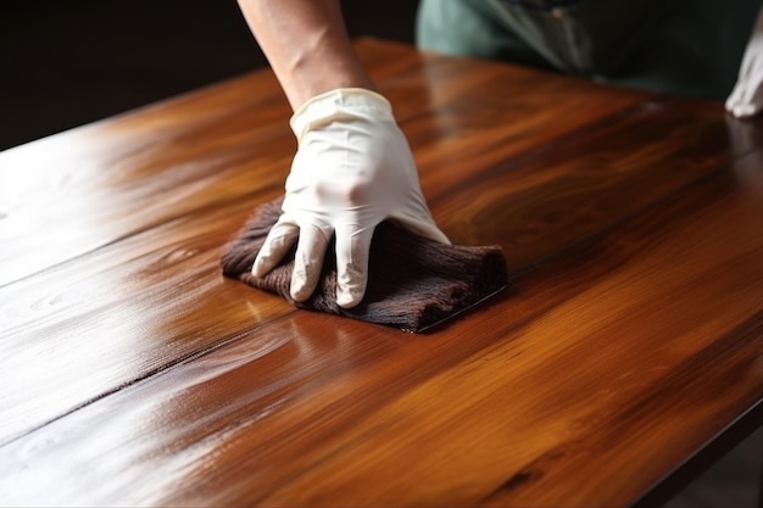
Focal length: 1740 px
The glove cuff at column 339, row 109 lies at roughly 1.62 meters from the camera.
Taking its longest dimension, the glove cuff at column 339, row 109 measures about 0.09 meters.
At full length, the dark brown cloth measures close to 0.25 meters.
